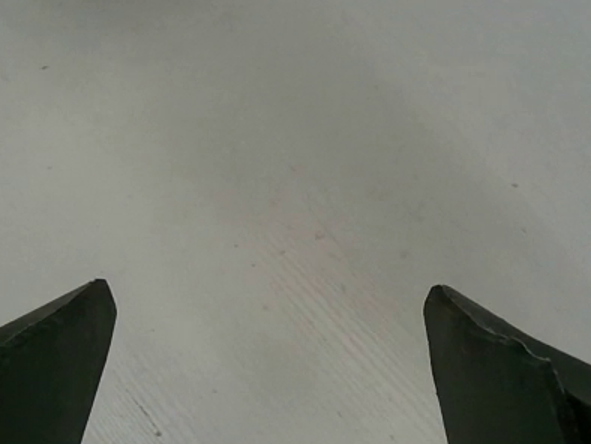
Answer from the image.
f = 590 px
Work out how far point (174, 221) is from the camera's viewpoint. 31.9cm
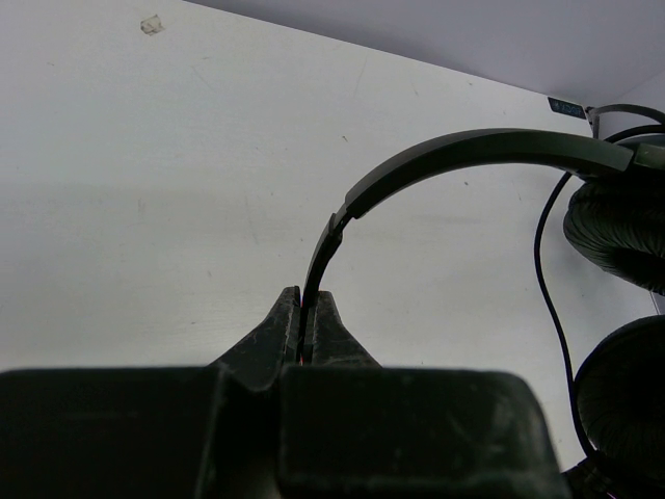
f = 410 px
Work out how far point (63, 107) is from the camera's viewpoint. 40.8cm
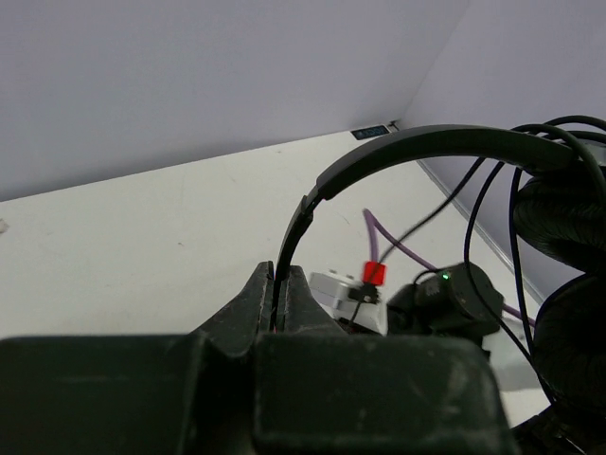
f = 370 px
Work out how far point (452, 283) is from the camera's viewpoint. 34.1cm
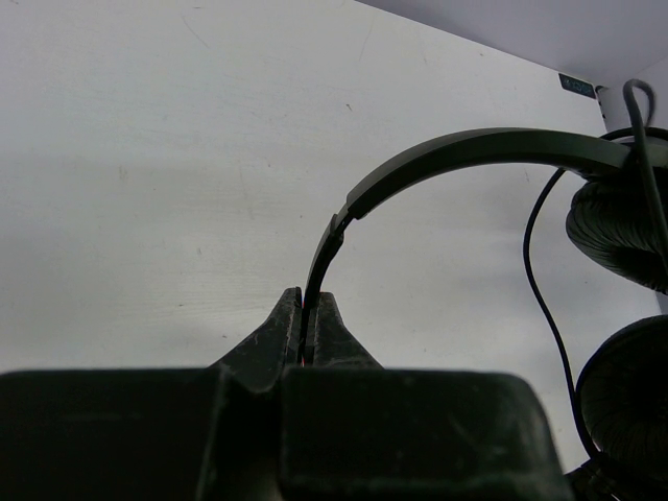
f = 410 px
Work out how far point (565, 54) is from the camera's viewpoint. 72.0cm
